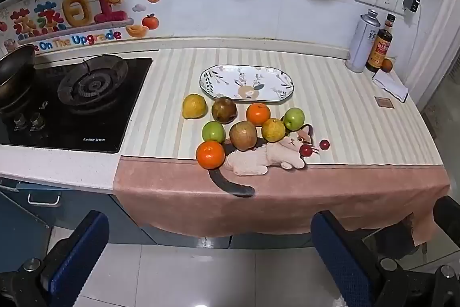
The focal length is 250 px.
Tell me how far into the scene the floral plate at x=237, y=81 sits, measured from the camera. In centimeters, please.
Roughly 73.1 cm.
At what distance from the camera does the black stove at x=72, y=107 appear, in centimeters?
Roughly 68.8 cm.
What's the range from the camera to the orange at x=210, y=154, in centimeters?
Roughly 53.5 cm.
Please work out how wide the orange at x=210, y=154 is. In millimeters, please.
Roughly 65 mm.
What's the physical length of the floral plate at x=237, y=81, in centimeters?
Roughly 28.1 cm.
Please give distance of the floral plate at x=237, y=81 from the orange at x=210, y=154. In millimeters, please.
Roughly 298 mm.
